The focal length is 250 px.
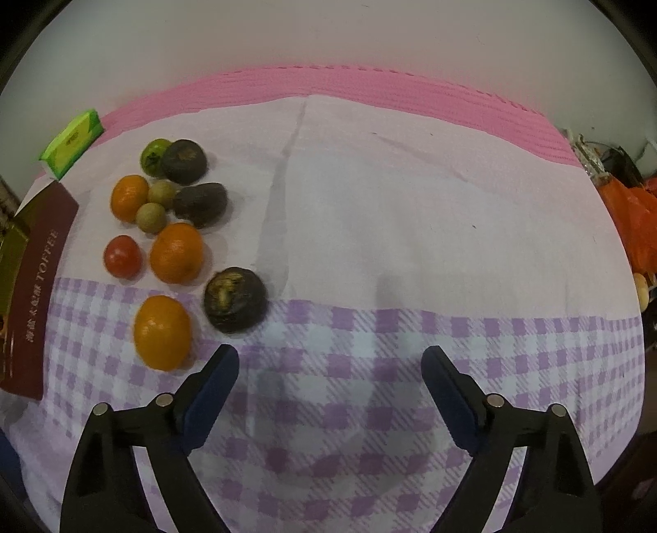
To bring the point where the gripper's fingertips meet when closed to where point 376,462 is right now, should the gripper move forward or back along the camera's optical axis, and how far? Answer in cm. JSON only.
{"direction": "back", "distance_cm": 2.5}

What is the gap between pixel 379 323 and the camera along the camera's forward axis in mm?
136

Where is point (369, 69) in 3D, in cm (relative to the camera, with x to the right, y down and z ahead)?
(6.4, -33.8, 30.1)

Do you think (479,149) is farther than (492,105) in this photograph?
No

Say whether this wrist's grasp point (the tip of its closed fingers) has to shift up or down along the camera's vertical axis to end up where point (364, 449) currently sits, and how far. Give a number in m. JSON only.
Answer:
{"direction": "down", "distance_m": 0.051}

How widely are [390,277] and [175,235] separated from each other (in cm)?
12.9

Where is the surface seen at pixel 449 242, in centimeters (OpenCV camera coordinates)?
(8.4, -2.5, 16.1)

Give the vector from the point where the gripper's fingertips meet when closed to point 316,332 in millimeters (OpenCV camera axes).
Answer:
(-8, -8, 3)

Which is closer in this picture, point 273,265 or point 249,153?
point 273,265

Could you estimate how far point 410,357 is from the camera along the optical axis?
0.128 meters

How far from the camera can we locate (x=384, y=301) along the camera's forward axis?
0.142 m

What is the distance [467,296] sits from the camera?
0.475ft

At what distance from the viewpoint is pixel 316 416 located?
11.4 cm

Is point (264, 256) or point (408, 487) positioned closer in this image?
point (408, 487)

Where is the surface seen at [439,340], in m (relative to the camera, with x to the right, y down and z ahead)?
(0.063, 0.036, 0.133)

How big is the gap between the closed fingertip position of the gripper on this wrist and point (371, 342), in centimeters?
2.1

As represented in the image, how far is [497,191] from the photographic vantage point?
0.190 meters

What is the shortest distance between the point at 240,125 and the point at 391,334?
24.9 centimetres

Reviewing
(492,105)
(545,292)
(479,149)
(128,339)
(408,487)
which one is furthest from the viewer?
(492,105)

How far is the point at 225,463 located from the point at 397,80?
46.8 cm

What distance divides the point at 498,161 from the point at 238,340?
0.988 feet

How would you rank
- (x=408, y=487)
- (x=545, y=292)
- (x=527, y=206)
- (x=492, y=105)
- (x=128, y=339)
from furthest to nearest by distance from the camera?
(x=492, y=105), (x=527, y=206), (x=545, y=292), (x=128, y=339), (x=408, y=487)

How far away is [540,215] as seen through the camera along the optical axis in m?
0.183

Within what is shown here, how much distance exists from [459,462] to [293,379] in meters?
0.108

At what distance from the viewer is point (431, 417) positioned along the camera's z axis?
11.4 centimetres

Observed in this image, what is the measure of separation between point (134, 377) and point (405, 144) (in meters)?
0.287

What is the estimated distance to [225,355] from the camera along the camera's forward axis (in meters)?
0.098
